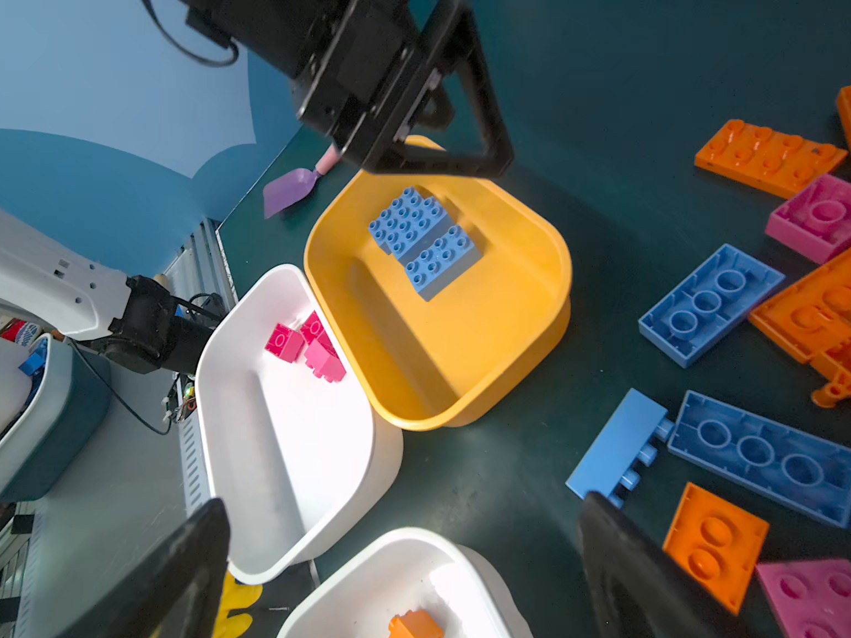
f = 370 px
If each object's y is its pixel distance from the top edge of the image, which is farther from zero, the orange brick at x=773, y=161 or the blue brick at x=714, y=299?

The blue brick

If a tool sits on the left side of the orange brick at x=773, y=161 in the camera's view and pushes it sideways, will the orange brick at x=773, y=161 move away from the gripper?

Yes

